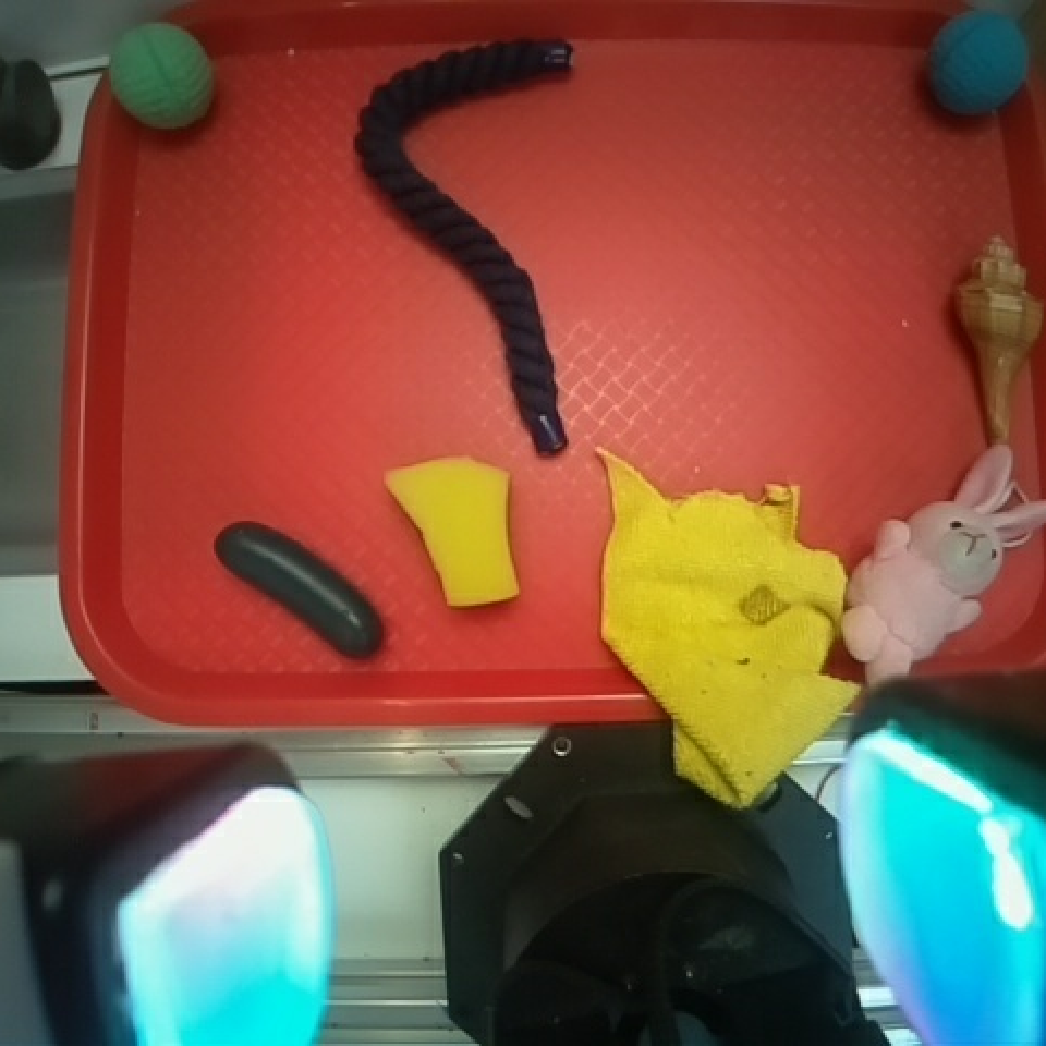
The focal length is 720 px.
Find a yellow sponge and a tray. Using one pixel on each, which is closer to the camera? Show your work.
Yellow sponge: at (456, 530), depth ≈ 25.6 cm
Tray: at (800, 262), depth ≈ 28.7 cm
Comparison: 25.6 < 28.7
Answer: yellow sponge
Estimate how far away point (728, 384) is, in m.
0.283
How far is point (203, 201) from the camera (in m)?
0.285
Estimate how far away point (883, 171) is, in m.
0.291
